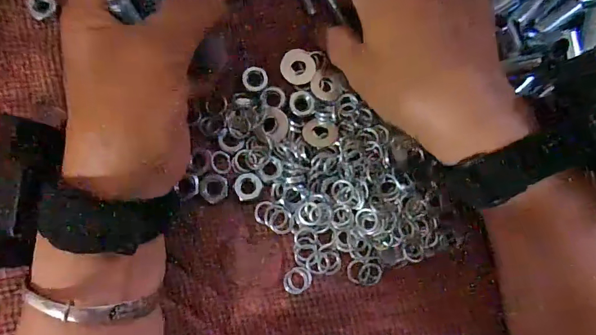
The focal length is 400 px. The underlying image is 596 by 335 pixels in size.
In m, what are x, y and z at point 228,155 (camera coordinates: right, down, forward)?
(-0.042, -0.007, 0.241)

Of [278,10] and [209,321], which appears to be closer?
[209,321]

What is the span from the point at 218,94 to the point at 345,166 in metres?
0.087

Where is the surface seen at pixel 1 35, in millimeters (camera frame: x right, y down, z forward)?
(-187, -84, 252)

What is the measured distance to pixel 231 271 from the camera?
0.776 feet

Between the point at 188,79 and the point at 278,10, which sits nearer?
the point at 188,79

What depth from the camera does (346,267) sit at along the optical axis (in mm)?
239

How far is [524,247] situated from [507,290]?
1.14 inches

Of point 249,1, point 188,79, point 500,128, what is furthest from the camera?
point 249,1

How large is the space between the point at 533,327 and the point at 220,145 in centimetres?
21.6

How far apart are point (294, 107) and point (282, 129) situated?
0.016 meters

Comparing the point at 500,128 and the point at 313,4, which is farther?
the point at 313,4

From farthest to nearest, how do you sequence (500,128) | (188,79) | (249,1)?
(249,1), (188,79), (500,128)

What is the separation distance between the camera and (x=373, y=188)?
242mm

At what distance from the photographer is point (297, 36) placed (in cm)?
25.8

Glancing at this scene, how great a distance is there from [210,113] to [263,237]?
0.263 feet

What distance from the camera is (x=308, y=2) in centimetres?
26.1

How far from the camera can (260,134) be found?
24.3 cm

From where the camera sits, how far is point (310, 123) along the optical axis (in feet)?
0.810

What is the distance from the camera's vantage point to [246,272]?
237 millimetres

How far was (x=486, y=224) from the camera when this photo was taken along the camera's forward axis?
251 millimetres

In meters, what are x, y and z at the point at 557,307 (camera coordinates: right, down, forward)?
(0.151, 0.081, 0.237)
